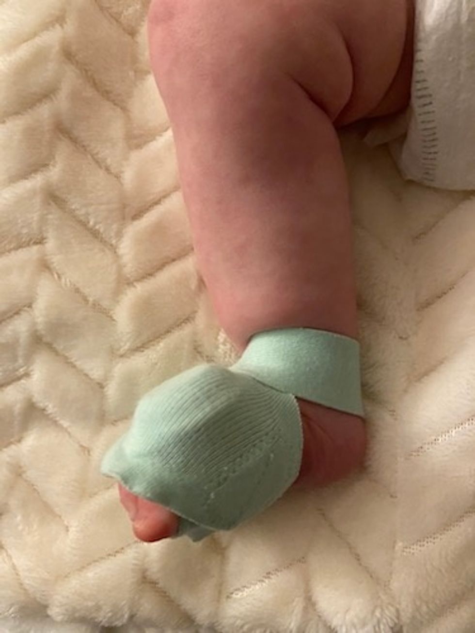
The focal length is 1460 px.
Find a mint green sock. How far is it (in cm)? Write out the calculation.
Position in the image: (234, 428)
Endpoints: (139, 495), (356, 341)
Span in the image = √((356 - 139)² + (495 - 341)²) = 266 px
Real span ≈ 8.5 cm
Distance from the camera = focal length × real span / span in the image = 1460 × 8.5 / 266 = 46.7 cm
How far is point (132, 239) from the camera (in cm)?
53.8
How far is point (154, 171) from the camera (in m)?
0.550
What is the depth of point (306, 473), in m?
0.488
